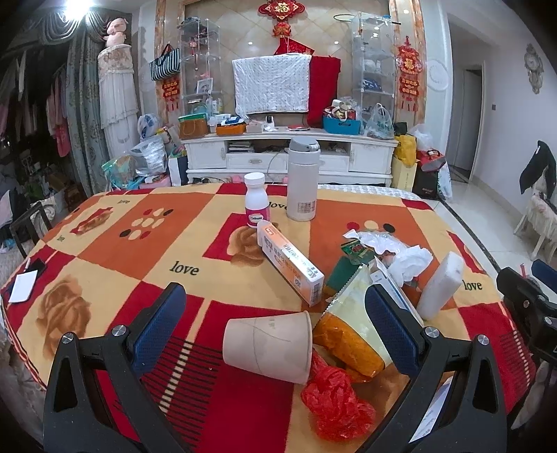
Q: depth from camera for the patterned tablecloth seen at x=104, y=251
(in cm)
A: Around 39.0 cm
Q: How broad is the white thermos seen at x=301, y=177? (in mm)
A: Around 63 mm
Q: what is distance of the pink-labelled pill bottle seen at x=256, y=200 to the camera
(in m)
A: Around 0.426 m
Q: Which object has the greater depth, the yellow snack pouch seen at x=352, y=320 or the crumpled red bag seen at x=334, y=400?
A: The yellow snack pouch
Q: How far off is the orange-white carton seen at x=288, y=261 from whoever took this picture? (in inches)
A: Around 11.5 in
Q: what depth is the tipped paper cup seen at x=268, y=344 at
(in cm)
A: Around 18.5 cm
